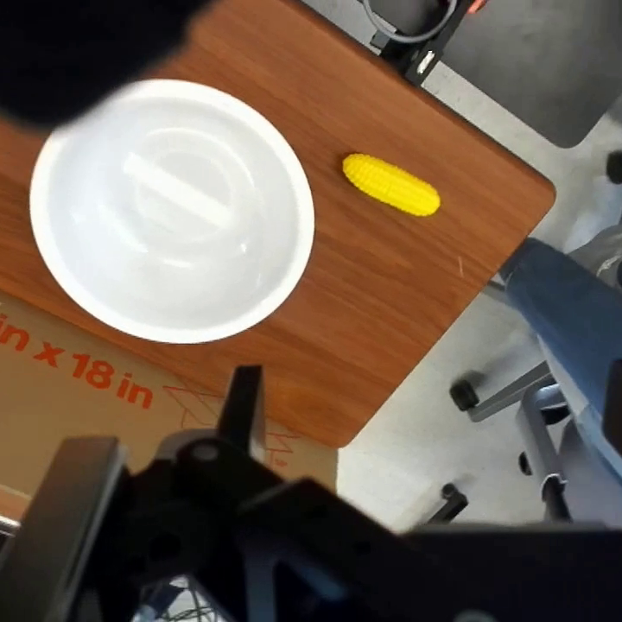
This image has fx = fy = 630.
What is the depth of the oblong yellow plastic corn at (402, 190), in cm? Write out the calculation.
True size ≈ 8.9 cm
Edges: (343, 161), (437, 208)
Size in pixels = sqrt((437 - 343)^2 + (208 - 161)^2) = 105 px
Depth = focal length * true size / size in pixels = 630 * 8.9 / 105 = 53.4 cm
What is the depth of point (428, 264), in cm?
58.2
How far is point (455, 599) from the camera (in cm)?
7.4
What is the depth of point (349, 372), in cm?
63.5
